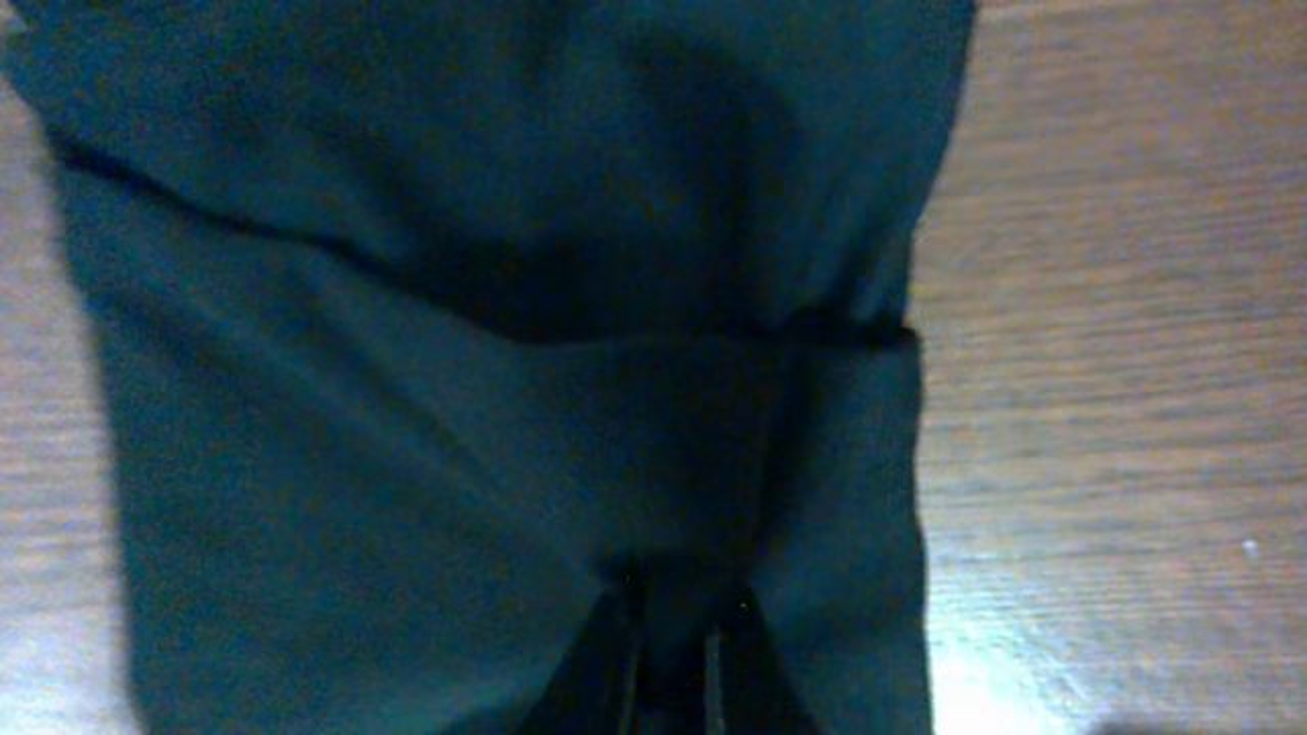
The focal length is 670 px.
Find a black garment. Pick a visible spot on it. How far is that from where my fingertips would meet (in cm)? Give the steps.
Where the fingertips would meet: at (646, 608), depth ≈ 9.5 cm
Black garment: at (452, 370), depth ≈ 12.9 cm
Ahead = object depth - fingertip depth = 12.9 - 9.5 = 3.4 cm
Right of the fingertips ≈ -3.8 cm
Down from the fingertips ≈ -3.4 cm
Total distance = sqrt(ahead^2 + right^2 + down^2) = sqrt(3.4^2 + (-3.8)^2 + (-3.4)^2) = 6.1 cm
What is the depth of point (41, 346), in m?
0.140
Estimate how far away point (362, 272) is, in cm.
13.1
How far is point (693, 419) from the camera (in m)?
0.128
